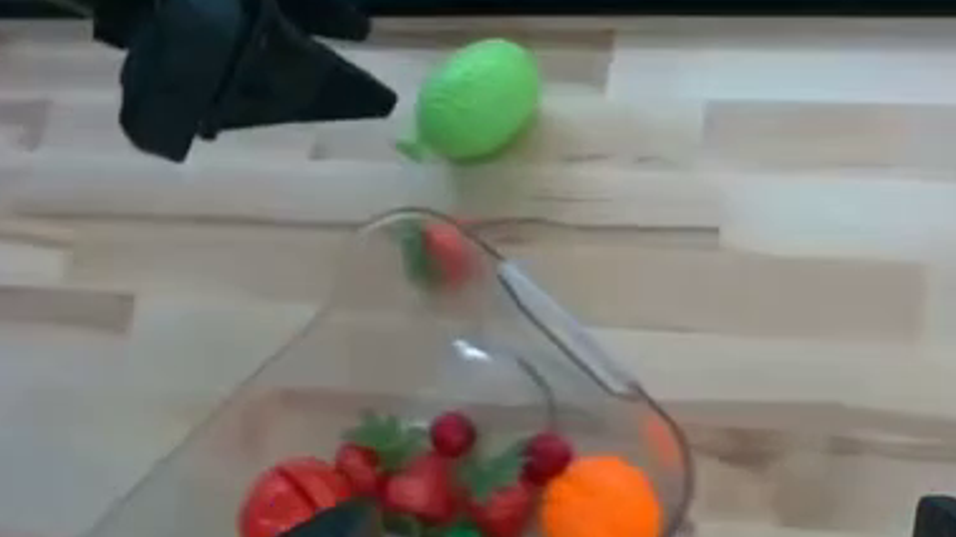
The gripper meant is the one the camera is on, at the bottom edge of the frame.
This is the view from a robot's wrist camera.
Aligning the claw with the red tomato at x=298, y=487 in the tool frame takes 0.139 m to the left and 0.107 m down.
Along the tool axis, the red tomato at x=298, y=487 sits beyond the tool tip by 0.221 m.
